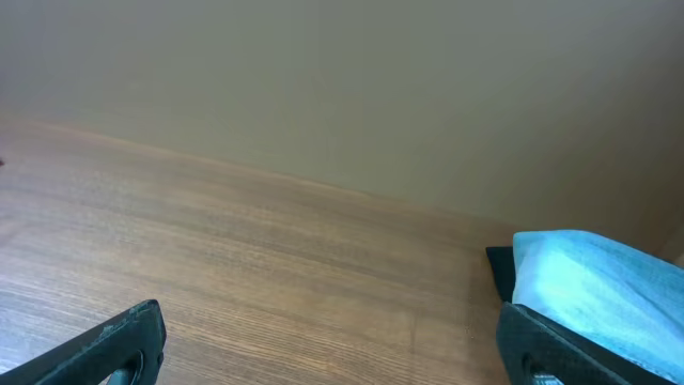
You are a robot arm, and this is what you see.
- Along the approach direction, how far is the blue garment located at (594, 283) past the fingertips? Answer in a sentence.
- The fingertips would draw level with the blue garment located at (594, 283) after a forward move of 19.9 cm.
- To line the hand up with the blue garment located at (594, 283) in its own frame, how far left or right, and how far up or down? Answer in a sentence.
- The alignment correction needed for the blue garment located at (594, 283) in the tool frame is 25.0 cm right and 15.1 cm down.
